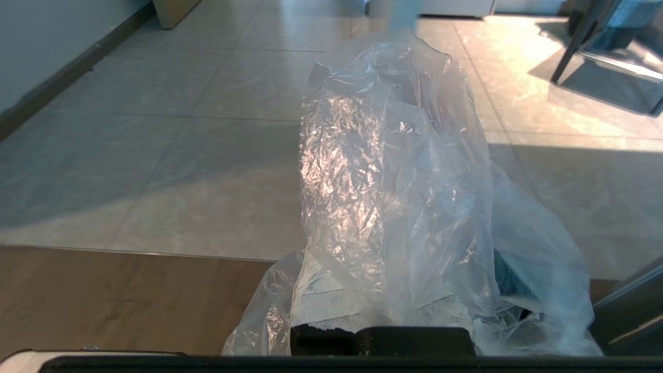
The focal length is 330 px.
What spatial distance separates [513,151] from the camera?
45.98 inches

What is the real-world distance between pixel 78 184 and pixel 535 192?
1.41 metres

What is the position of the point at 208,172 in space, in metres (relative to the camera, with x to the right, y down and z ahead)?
(-0.394, -0.059, 1.082)

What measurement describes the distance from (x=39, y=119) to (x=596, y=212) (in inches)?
76.42

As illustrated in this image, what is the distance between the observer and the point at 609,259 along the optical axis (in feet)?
2.88

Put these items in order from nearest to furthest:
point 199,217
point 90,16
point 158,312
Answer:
point 158,312, point 199,217, point 90,16

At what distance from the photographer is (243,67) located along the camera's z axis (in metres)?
1.57

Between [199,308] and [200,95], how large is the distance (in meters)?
0.95

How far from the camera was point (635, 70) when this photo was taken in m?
1.32

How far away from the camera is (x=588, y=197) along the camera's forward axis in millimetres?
1030

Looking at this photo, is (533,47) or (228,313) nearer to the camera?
(228,313)

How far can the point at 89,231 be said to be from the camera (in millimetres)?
914

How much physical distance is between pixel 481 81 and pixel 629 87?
677mm

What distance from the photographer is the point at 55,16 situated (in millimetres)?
1362

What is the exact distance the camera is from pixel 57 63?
1.39m

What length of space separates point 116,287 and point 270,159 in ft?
1.84

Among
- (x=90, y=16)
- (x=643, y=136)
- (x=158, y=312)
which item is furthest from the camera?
(x=90, y=16)

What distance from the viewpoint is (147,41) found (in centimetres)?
176.4

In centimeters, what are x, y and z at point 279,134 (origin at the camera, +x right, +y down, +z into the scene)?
(-18.6, -20.1, 121.7)

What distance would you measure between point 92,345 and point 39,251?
362 millimetres

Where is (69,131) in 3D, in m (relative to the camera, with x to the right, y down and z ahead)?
(-0.953, -0.217, 1.217)

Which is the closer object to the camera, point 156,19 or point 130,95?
point 130,95

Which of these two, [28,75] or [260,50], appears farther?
[260,50]
